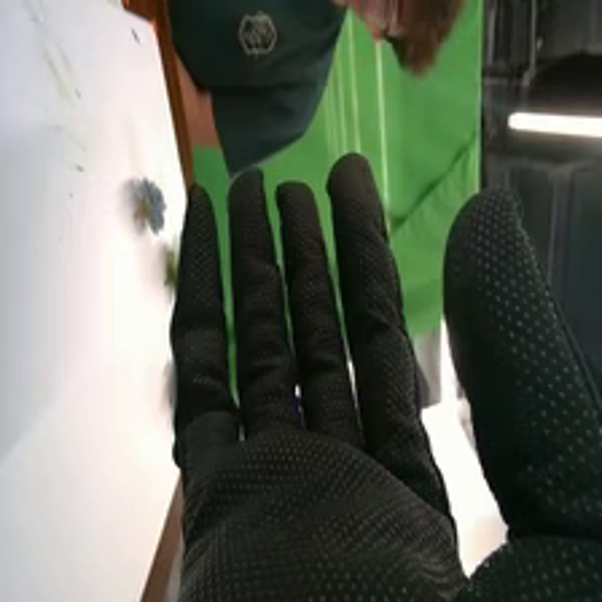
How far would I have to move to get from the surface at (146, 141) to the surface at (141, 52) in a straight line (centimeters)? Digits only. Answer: 6.5
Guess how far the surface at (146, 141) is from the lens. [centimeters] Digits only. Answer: 35.6
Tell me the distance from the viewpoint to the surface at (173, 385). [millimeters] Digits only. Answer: 361
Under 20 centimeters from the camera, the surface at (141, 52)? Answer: no
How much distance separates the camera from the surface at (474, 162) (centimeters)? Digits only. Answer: 144.9
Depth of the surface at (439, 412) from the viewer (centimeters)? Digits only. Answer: 350.5
